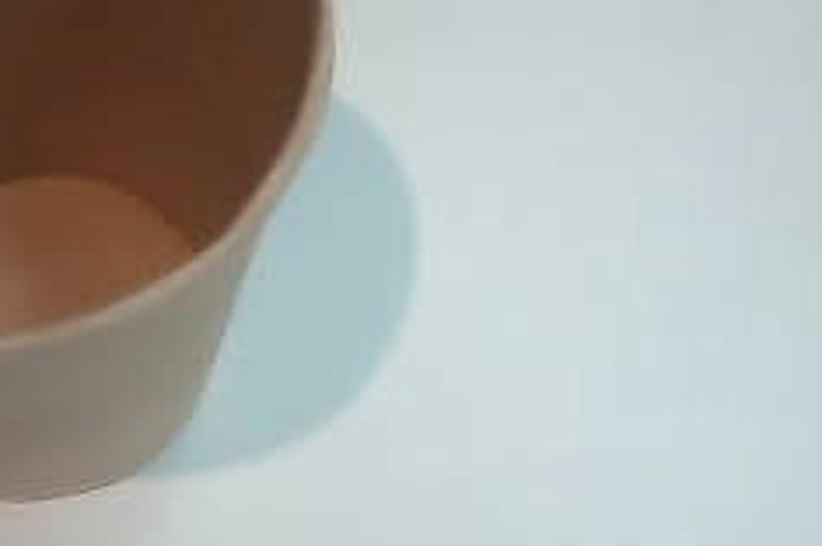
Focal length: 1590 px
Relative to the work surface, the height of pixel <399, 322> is 0.000 metres.
